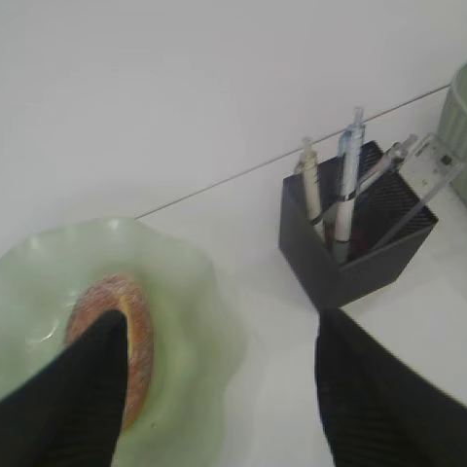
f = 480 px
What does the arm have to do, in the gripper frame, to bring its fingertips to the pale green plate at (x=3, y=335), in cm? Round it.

16 cm to the left, 14 cm down, 21 cm forward

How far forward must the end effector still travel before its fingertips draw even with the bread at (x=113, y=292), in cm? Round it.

About 21 cm

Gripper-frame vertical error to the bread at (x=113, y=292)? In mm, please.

105 mm down

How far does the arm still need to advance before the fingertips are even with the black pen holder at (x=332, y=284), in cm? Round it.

About 18 cm

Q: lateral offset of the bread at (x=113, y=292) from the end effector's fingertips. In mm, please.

76 mm to the left

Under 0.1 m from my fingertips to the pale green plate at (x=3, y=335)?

No

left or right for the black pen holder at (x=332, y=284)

Right

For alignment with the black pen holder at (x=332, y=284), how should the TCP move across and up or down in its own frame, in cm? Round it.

8 cm to the right, 8 cm down

